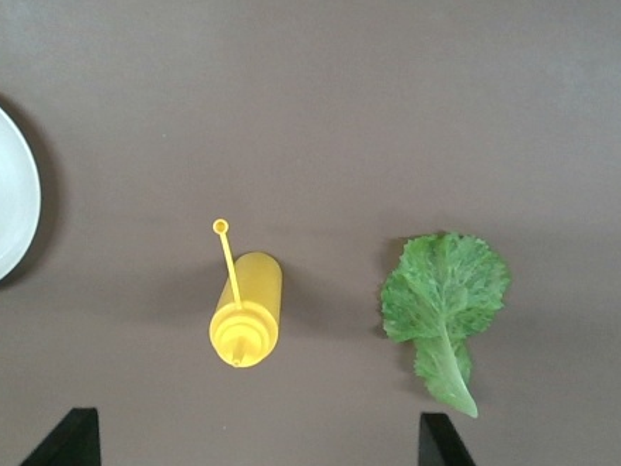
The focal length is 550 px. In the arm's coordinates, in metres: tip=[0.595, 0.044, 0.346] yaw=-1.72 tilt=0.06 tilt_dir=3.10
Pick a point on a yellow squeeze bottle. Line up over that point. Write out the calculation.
Yellow squeeze bottle: pixel (247, 314)
Where the gripper would land: (282, 226)
Error right in the image ≈ -0.022 m
Error up in the image ≈ -0.036 m
Image right, in the arm's axes = (cos(yaw), sin(yaw)) = (cos(-1.72), sin(-1.72)) = (-0.149, -0.989)
Image up, in the arm's axes = (-sin(yaw), cos(yaw)) = (0.989, -0.149)
Move = error right × image right + error up × image up = -0.022 × (-0.149, -0.989) + (-0.036) × (0.989, -0.149) = (-0.032, 0.027) m
New position = tip + move = (0.595, 0.044) + (-0.032, 0.027) = (0.563, 0.071) m
Length of the move = √((-0.032)² + 0.027²) = 0.042 m
Already lined up (within 0.02 m)? 0.042 ≥ 0.02, so no
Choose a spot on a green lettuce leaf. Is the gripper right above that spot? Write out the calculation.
Green lettuce leaf: pixel (442, 297)
Where the gripper would land: (282, 226)
Error right in the image ≈ 0.146 m
Error up in the image ≈ -0.066 m
Image right, in the arm's axes = (cos(yaw), sin(yaw)) = (cos(-1.72), sin(-1.72)) = (-0.149, -0.989)
Image up, in the arm's axes = (-sin(yaw), cos(yaw)) = (0.989, -0.149)
Move = error right × image right + error up × image up = 0.146 × (-0.149, -0.989) + (-0.066) × (0.989, -0.149) = (-0.087, -0.135) m
New position = tip + move = (0.595, 0.044) + (-0.087, -0.135) = (0.508, -0.091) m
Length of the move = √((-0.087)² + (-0.135)²) = 0.161 m
Lined up (within 0.02 m)? 0.161 ≥ 0.02, so no
